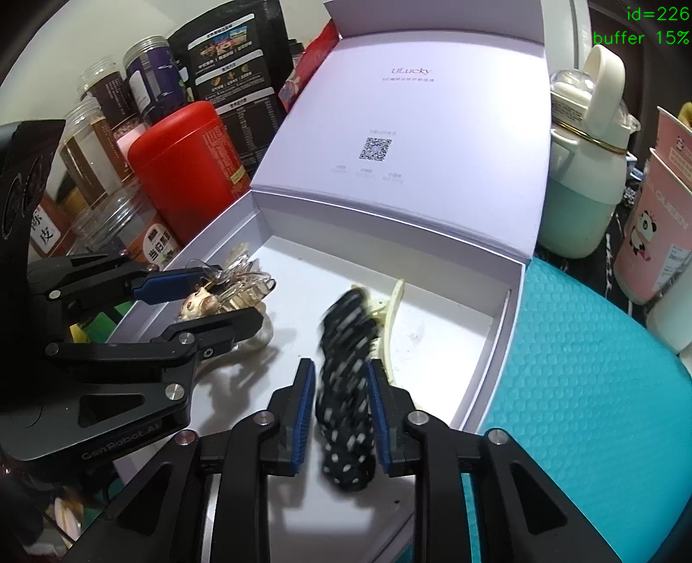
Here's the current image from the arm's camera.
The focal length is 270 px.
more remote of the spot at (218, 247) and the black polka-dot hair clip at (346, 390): The spot at (218, 247)
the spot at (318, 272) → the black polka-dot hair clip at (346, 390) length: 11.3cm
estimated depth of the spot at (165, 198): 19.7cm
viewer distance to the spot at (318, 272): 21.3cm
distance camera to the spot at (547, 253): 18.9cm
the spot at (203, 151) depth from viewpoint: 18.5cm
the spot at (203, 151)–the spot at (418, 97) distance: 18.1cm
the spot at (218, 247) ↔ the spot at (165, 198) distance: 7.6cm
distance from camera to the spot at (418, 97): 14.7cm
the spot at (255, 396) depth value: 16.1cm
